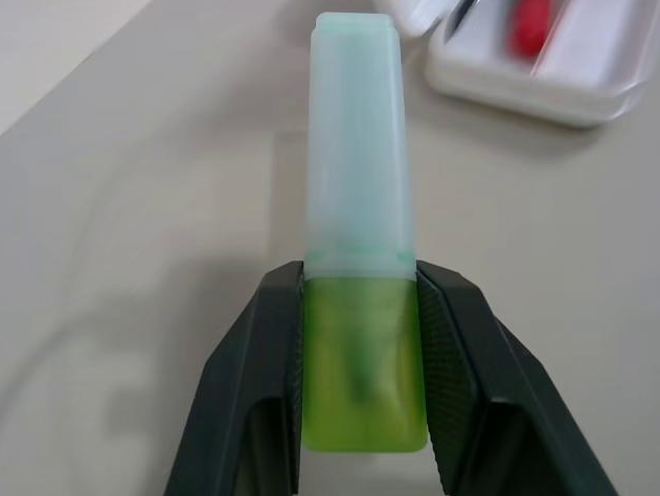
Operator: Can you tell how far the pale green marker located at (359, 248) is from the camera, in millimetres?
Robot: 92 millimetres from the camera.
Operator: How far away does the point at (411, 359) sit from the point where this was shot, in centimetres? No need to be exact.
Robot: Close to 8 centimetres.
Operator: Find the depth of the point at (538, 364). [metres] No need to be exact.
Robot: Approximately 0.06 metres.
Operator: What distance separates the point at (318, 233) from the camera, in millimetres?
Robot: Its depth is about 96 millimetres.
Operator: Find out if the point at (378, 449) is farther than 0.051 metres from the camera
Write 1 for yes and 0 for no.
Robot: 1
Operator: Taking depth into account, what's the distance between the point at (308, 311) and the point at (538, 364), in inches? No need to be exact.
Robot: About 2 inches.
